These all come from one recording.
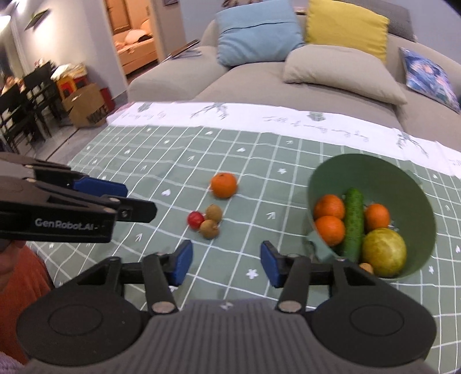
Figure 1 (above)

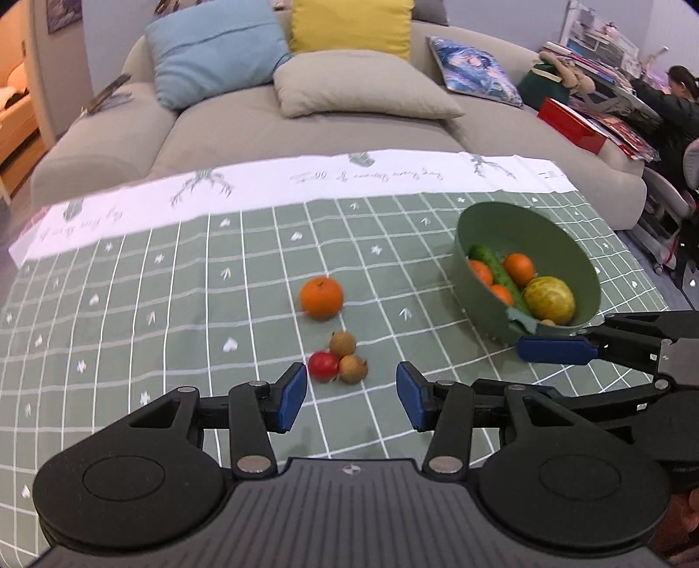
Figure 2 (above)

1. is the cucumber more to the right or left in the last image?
Right
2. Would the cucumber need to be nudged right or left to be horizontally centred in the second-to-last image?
Left
